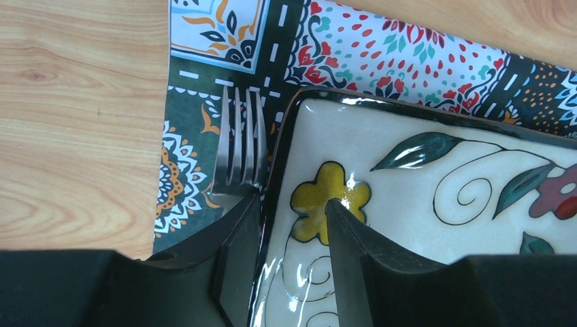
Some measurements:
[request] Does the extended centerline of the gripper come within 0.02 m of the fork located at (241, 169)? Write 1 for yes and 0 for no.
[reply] 0
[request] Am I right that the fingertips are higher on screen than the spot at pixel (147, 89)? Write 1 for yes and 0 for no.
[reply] 0
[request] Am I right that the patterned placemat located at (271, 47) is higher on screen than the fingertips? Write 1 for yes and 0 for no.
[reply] 1
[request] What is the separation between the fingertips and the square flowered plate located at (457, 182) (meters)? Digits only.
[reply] 0.089
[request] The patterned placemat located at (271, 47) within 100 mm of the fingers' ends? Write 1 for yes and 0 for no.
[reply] 1
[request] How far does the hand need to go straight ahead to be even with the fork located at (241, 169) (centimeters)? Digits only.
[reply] 0.6
